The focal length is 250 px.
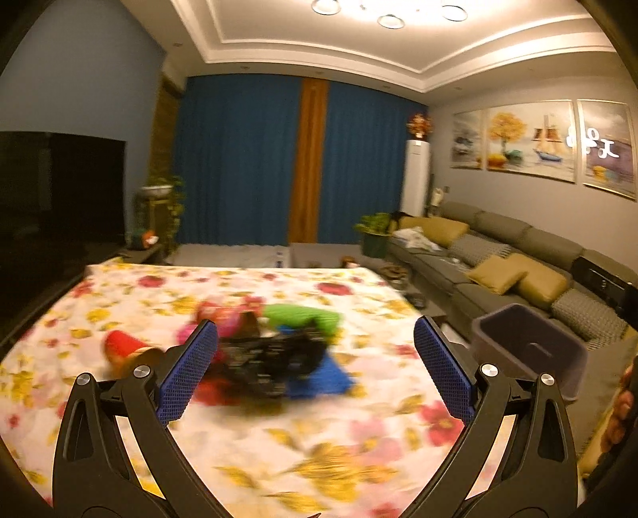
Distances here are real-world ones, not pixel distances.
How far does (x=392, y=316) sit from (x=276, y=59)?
3117 millimetres

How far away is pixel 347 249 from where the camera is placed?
1.96 m

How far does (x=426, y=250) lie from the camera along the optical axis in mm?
2226

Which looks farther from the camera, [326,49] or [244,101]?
[244,101]

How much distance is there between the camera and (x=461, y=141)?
252.5 cm

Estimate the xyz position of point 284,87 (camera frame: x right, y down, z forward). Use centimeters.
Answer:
(-43.2, -225.6, 271.4)

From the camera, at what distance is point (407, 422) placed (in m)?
0.20

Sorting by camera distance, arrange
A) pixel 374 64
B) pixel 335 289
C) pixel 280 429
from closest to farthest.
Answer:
pixel 280 429 < pixel 335 289 < pixel 374 64

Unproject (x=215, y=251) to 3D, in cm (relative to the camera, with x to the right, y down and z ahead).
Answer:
(-126.5, -2.4, 288.4)

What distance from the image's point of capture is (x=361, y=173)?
3.25m

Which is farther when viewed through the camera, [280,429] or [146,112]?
[146,112]

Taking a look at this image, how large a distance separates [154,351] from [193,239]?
3239 millimetres

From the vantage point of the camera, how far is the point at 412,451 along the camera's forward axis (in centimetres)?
16.7

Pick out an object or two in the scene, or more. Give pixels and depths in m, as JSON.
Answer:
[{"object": "floral-clothed table", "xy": [120, 303], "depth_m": 0.355}]

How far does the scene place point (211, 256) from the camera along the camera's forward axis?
8.985 feet

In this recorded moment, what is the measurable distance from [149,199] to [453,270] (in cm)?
269.5

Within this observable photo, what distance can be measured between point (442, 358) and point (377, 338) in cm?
31.0

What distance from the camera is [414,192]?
3158mm
